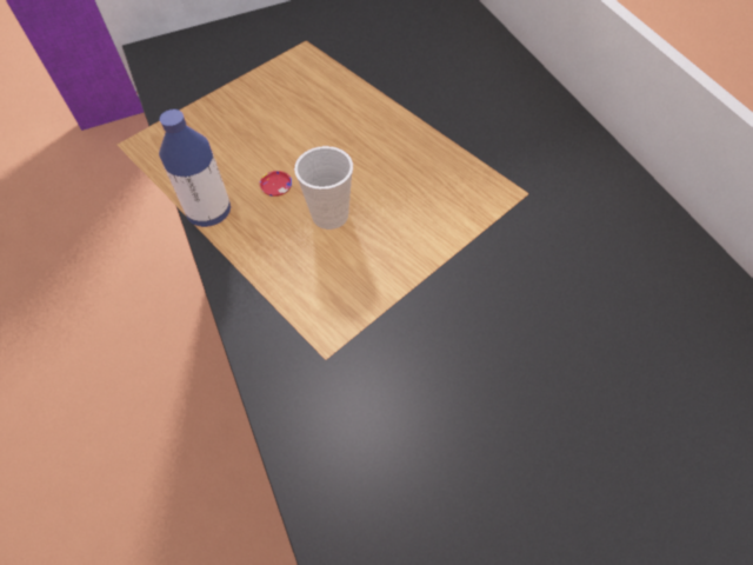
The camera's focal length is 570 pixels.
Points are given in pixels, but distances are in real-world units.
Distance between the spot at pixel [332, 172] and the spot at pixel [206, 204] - 0.188 m
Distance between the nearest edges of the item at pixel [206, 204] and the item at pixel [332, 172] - 0.115 m
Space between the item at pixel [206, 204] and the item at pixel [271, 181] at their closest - 0.051 m
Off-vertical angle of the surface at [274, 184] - 89 deg
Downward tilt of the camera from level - 57 deg
